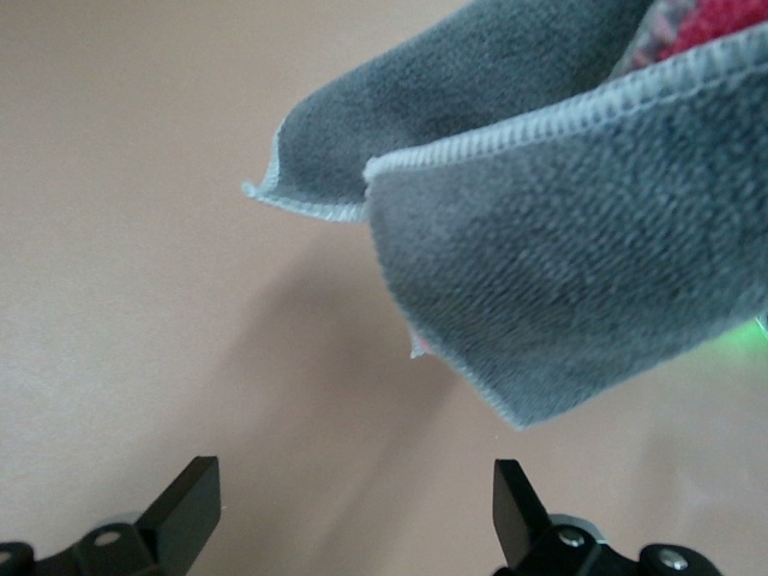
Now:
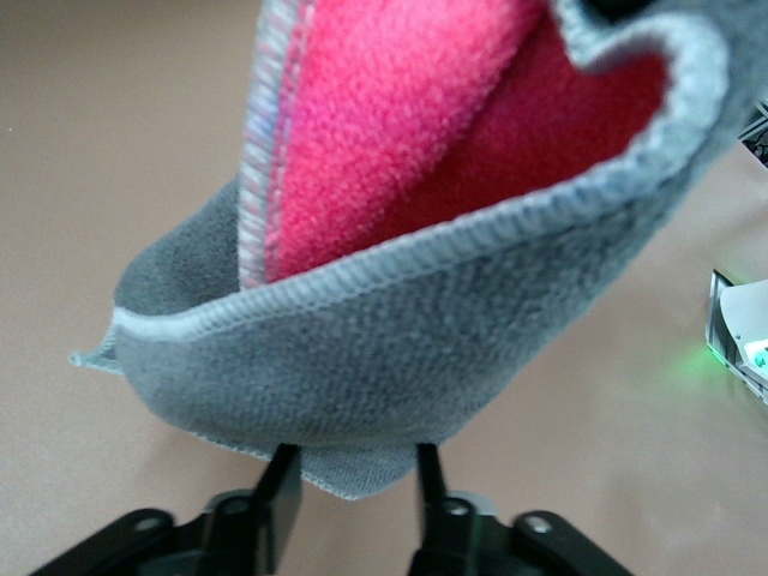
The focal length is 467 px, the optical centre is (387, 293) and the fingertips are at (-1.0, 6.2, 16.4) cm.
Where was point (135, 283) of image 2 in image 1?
[326, 111]
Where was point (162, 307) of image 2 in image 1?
[363, 137]
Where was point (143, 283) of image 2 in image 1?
[340, 110]
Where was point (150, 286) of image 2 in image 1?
[351, 112]
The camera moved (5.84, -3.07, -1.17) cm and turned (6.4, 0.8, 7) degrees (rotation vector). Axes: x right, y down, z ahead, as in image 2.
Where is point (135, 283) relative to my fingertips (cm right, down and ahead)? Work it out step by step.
Match in image 1: (326, 111)
Lens distortion: small
With the camera's turn undone = (326, 111) rotated by (-6.4, -0.8, -7) degrees = (304, 177)
Shift in x = 304 − 135 = 169 px
Pixels from centre = 304 − 387 = -83 px
Depth = (focal length × move right − pixels from centre × move ahead) ÷ shift = (467 × 5.84 − (-83) × (-1.17)) ÷ 169 = (2727.28 − 97.11) ÷ 169 = 2630.17 ÷ 169 = 15.6 cm
Right of the camera = (x − centre x) × depth ÷ focal length = (135 − 387) × 15.6 ÷ 467 = -8.4 cm
Down from the camera = (y − centre y) × depth ÷ focal length = (283 − 293) × 15.6 ÷ 467 = -0.3 cm
Offset = (right, down, depth) − fingertips = (-8.4, -0.3, 15.6) − (-1.0, 6.2, 16.4) = (-7.4, -6.5, -0.8) cm
Is that point where the fingertips would close? no
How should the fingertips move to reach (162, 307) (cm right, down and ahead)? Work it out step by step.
Match in image 1: (363, 137)
Lens distortion: small
With the camera's turn undone = (363, 137) rotated by (-6.4, -0.8, -7) degrees = (342, 197)
Shift in x = 342 − 162 = 180 px
Pixels from centre = 342 − 387 = -45 px
Depth = (focal length × move right − pixels from centre × move ahead) ÷ shift = (467 × 5.84 − (-45) × (-1.17)) ÷ 180 = (2727.28 − 52.65) ÷ 180 = 2674.63 ÷ 180 = 14.9 cm
Right of the camera = (x − centre x) × depth ÷ focal length = (162 − 387) × 14.9 ÷ 467 = -7.2 cm
Down from the camera = (y − centre y) × depth ÷ focal length = (307 − 293) × 14.9 ÷ 467 = 0.4 cm
Offset = (right, down, depth) − fingertips = (-7.2, 0.4, 14.9) − (-1.0, 6.2, 16.4) = (-6.2, -5.8, -1.5) cm
Is that point where the fingertips would close? no
